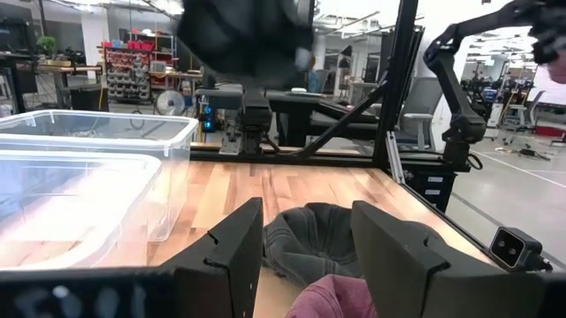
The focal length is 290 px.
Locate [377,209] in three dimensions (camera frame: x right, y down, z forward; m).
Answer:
(0.031, 0.016, 0.096)

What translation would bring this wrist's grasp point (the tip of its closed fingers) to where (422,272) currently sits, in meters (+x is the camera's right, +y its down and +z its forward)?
(0.020, 0.006, -0.046)

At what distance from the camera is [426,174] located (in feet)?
2.729

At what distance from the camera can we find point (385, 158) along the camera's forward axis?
812 mm

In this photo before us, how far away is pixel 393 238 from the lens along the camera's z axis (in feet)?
0.249

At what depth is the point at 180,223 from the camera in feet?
1.530

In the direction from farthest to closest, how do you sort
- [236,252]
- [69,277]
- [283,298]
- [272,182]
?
[272,182]
[283,298]
[236,252]
[69,277]

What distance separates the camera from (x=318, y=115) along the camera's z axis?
45.53 inches

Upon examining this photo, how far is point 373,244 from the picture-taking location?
0.287ft

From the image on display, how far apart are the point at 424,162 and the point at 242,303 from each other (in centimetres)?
87.1

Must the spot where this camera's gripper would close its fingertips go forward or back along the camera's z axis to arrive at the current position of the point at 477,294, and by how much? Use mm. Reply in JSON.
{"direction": "back", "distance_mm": 60}

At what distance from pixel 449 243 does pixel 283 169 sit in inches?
16.24

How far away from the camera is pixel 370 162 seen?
819 millimetres

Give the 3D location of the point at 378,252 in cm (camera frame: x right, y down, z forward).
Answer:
(2.7, 2.7, 8.4)

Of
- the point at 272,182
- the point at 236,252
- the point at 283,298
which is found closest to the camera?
the point at 236,252

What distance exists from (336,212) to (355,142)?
22.23 inches

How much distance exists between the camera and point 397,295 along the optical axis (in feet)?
0.245

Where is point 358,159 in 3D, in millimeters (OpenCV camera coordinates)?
(212, -6, 830)

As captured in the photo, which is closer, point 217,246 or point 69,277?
point 69,277

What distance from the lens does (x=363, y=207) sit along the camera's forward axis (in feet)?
0.321

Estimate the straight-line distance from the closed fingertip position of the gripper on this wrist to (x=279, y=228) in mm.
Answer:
291

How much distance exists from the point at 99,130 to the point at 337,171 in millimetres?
546

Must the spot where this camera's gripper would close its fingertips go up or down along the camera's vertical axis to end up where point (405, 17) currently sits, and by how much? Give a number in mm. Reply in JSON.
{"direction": "up", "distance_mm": 384}

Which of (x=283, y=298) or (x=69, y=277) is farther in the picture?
(x=283, y=298)

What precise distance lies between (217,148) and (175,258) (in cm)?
77.0

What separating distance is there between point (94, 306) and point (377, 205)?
60.5 cm
